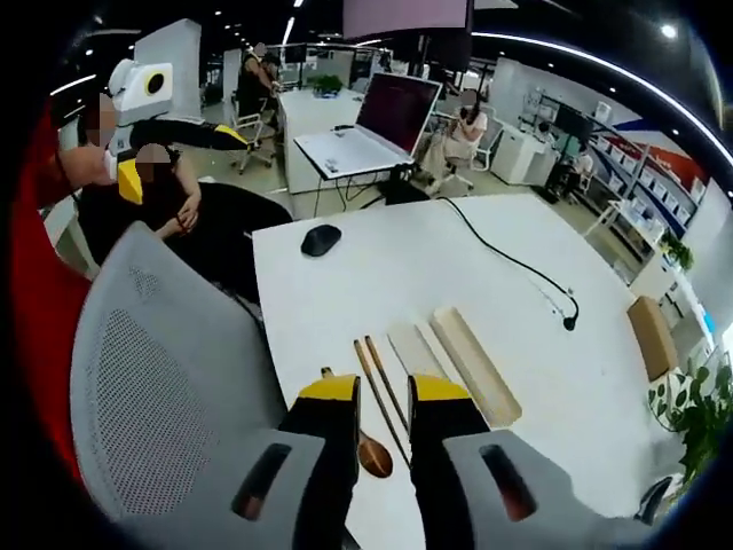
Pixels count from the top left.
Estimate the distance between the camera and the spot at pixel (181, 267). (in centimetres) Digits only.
24.6
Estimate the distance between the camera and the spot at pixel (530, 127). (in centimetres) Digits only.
381.6
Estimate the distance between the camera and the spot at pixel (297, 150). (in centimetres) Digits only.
185.0
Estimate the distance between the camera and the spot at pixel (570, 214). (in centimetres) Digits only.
294.7
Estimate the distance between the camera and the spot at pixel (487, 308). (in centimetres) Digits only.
45.3
